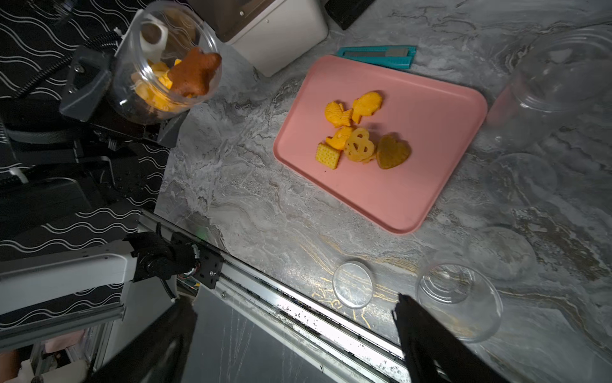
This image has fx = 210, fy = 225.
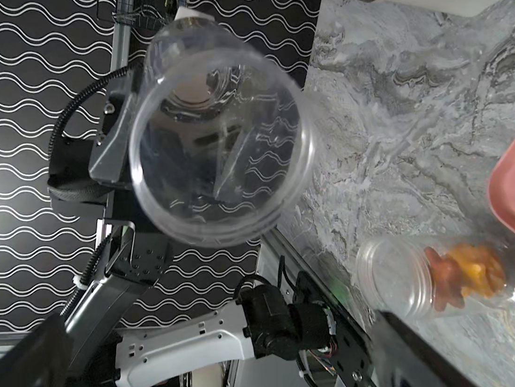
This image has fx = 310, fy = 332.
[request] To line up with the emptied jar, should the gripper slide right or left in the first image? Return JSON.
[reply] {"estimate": "left"}
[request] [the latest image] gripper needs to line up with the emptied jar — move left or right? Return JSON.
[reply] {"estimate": "right"}
